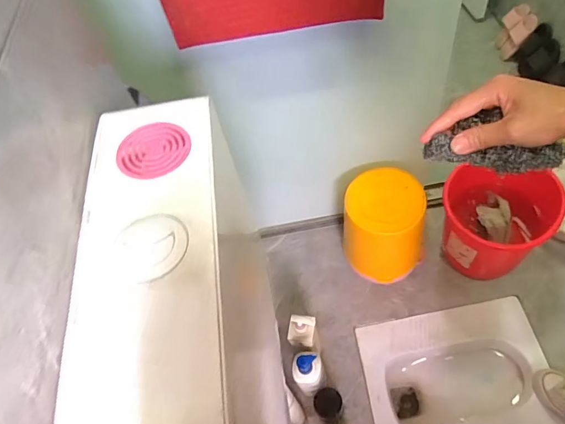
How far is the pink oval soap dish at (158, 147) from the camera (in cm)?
38.3
